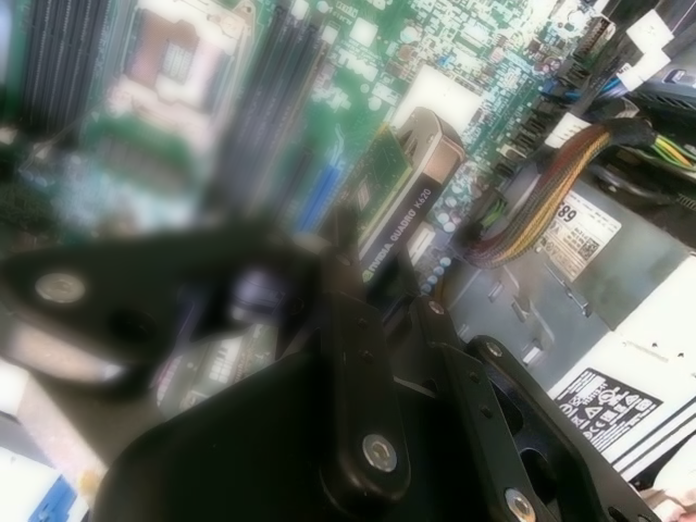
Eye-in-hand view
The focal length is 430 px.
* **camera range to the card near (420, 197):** 5.0 inches
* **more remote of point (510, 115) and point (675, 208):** point (510, 115)
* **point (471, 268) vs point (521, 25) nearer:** point (521, 25)
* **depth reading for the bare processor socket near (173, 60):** 10.3 inches
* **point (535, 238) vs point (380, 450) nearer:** point (380, 450)
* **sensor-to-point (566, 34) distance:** 10.3 inches
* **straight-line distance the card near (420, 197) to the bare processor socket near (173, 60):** 8.4 inches
